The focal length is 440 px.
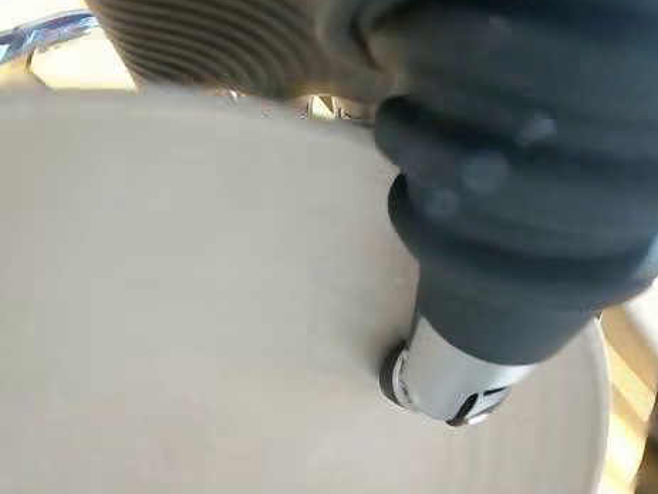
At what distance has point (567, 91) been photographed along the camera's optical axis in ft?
0.230

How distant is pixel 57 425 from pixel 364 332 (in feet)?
0.303

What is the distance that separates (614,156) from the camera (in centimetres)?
7.3

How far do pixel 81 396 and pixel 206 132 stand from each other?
84 mm

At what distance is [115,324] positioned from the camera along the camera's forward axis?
119 mm

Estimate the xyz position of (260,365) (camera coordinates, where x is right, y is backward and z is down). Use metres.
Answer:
(-0.021, -0.132, 0.036)

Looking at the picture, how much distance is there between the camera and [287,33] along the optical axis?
0.342 feet

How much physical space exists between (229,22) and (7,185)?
0.059 meters

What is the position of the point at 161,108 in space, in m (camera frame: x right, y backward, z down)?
(-0.034, -0.093, -0.027)

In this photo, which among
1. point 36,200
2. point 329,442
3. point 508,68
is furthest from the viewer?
point 329,442

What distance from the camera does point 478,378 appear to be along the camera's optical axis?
9.7 cm

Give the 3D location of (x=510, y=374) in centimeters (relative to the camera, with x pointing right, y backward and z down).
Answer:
(4.0, -9.7, 2.8)

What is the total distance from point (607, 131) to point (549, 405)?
91 mm

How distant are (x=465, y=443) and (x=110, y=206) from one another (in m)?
0.124

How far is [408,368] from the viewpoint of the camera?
11.0 cm

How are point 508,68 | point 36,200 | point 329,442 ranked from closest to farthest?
point 508,68, point 36,200, point 329,442

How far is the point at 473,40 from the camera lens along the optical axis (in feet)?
0.234

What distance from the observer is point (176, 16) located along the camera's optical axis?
0.109 metres

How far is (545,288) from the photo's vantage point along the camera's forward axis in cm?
8.0

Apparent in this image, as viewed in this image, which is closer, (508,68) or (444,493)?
(508,68)

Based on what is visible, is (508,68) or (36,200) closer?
(508,68)

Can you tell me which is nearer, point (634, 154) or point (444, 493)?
point (634, 154)

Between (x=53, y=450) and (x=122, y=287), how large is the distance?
0.177ft
